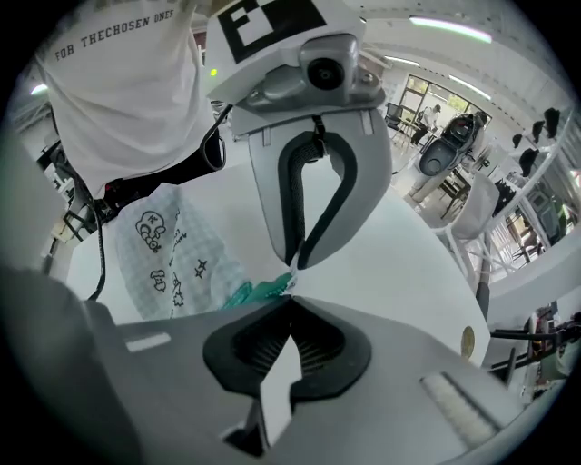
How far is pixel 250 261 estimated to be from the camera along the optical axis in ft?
0.476

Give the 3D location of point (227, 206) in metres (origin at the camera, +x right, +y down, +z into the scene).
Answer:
(-0.096, -0.031, 0.187)

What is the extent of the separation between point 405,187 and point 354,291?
7.855 feet

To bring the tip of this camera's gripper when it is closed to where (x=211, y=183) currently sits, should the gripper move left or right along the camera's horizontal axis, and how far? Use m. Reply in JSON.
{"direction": "left", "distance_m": 0.135}

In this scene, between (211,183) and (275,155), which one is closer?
(275,155)

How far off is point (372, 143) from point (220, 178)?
0.231 meters

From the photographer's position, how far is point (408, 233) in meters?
0.195

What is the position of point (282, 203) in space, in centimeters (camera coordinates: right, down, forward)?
(-0.8, -1.8, 10.3)

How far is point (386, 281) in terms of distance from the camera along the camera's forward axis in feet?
0.490

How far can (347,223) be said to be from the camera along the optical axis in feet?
0.308

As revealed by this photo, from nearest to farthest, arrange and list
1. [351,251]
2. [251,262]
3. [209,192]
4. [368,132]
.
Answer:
[368,132] → [251,262] → [351,251] → [209,192]

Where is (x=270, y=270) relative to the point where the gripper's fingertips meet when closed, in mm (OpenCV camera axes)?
(-18, -7, 37)

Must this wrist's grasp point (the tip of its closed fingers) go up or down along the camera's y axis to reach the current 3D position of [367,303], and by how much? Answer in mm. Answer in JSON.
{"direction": "down", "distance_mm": 34}

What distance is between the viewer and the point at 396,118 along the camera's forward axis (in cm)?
240.5

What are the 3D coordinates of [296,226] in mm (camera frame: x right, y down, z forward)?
(2, -1, 106)

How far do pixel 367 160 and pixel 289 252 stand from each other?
0.288 feet

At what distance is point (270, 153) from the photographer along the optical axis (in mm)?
97

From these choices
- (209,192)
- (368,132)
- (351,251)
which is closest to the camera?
(368,132)

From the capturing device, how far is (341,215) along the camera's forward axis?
0.306ft

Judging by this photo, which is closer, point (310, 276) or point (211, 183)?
point (310, 276)

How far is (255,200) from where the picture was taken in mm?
195

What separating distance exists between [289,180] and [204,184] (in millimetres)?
188

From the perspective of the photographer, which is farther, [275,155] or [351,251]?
[351,251]

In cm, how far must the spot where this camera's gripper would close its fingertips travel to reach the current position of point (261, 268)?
4.6

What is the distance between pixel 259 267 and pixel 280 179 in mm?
95

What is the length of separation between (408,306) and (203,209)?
313mm

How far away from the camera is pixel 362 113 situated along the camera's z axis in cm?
7.4
